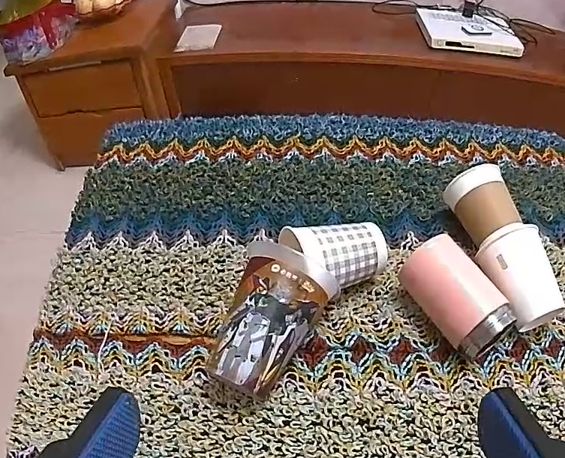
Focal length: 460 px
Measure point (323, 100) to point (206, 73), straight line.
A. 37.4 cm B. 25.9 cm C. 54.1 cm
A.
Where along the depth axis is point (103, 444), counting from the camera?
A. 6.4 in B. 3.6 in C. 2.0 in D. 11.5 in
B.
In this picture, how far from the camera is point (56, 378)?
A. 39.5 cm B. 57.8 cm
A.
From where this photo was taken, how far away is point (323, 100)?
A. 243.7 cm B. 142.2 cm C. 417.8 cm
B.
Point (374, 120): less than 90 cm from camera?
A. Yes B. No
A.
